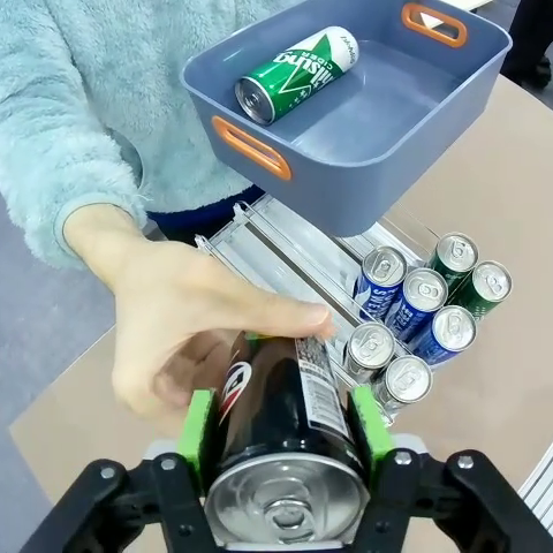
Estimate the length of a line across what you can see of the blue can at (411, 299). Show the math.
Real size ≈ 4.5 cm
Edges: (401, 288), (429, 317)
Apparent size = √((429 − 401)² + (317 − 288)²) = 40 px
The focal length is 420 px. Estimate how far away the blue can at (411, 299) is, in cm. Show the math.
Distance = focal length × real size ÷ apparent size = 420 × 4.5 ÷ 40 = 47.2 cm
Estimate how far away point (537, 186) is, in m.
0.65
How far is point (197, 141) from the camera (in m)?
0.53
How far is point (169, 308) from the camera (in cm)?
18.9
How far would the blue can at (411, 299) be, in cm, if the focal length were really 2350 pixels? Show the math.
Distance = focal length × real size ÷ apparent size = 2350 × 4.5 ÷ 40 = 264.4 cm
